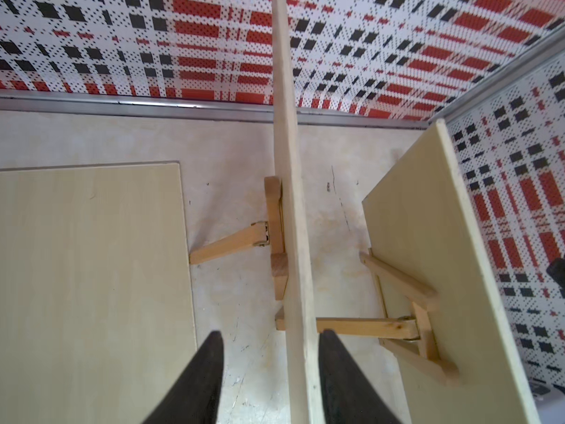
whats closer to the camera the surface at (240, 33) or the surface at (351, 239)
the surface at (240, 33)
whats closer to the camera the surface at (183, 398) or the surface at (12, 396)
the surface at (183, 398)
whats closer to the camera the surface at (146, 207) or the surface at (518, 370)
the surface at (518, 370)
